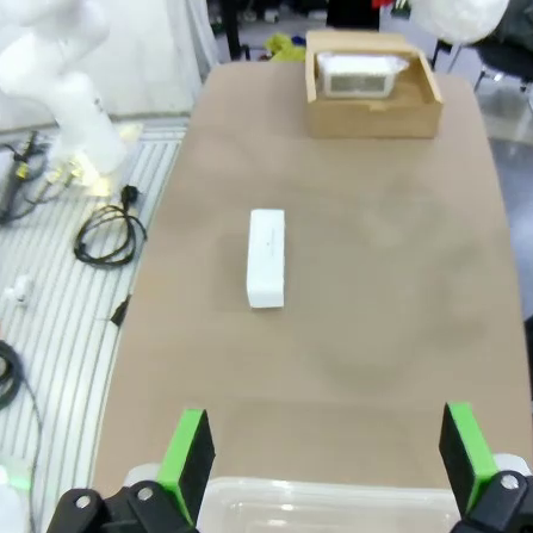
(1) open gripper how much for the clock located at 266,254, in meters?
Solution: 0.049
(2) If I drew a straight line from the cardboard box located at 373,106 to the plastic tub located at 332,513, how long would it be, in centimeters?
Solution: 64.3
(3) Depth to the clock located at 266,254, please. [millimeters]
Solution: 574
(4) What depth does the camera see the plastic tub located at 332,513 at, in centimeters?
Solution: 49.0
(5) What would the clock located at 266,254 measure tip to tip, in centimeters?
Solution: 14.1
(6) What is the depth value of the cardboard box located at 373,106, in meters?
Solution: 0.711
